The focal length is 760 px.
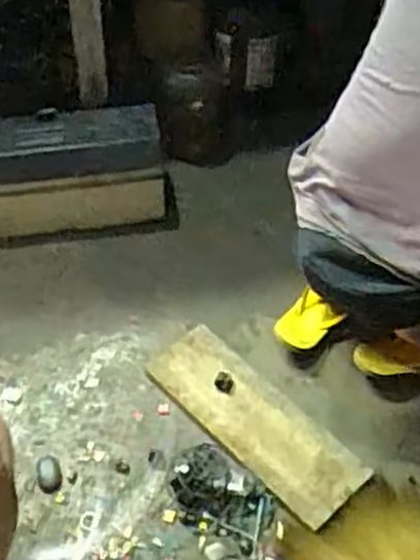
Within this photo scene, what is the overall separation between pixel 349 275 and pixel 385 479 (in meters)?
0.365

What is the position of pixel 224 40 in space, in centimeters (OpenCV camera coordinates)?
(3.2, -54.9, 175.0)

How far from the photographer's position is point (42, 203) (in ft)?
5.274

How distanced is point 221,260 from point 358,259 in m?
0.701

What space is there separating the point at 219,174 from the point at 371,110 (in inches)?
28.89

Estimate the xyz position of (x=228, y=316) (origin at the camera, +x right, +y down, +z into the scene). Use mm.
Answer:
(35, 72, 1485)

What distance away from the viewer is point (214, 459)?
1.276 meters

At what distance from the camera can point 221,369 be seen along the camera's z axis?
141.5 cm

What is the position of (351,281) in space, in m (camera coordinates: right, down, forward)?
(0.217, 0.002, 1.180)

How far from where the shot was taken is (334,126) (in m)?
1.192

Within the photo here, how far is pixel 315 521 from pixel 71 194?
819mm

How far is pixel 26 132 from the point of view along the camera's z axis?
1507mm

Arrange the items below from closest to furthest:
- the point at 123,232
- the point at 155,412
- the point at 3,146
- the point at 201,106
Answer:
the point at 155,412 < the point at 3,146 < the point at 123,232 < the point at 201,106

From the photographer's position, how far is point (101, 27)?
1755 mm

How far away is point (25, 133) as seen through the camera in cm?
150.8

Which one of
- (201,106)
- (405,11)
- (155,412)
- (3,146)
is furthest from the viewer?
(201,106)

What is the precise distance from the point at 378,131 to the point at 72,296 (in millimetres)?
746

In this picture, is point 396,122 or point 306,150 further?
point 306,150

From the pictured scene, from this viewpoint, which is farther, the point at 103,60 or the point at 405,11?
the point at 103,60

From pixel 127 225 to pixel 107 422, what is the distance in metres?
0.499

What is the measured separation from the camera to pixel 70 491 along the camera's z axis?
4.212 feet

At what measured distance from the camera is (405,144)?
3.539ft

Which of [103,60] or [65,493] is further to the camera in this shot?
[103,60]
